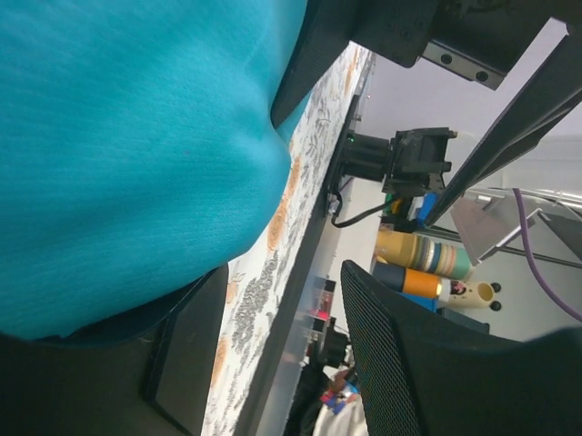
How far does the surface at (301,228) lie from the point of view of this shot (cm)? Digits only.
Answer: 35.8
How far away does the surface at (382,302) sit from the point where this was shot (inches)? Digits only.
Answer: 3.7
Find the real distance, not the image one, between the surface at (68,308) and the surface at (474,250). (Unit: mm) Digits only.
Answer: 999
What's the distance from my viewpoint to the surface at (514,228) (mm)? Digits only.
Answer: 822
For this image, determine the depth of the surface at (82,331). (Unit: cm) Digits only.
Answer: 7.5
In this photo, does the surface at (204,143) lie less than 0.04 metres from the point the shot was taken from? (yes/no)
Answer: No.
